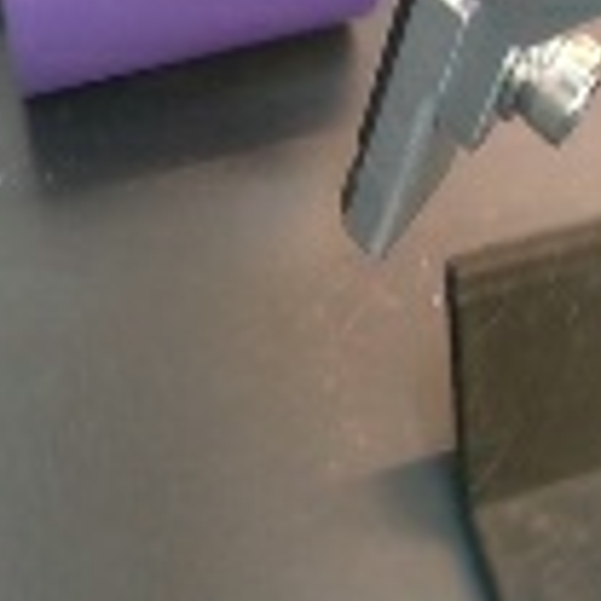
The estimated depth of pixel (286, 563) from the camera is 20.6 cm.
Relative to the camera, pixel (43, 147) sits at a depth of 24.1 cm.
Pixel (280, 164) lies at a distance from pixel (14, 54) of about 7.5 cm.
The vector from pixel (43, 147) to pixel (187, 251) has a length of 4.7 cm.
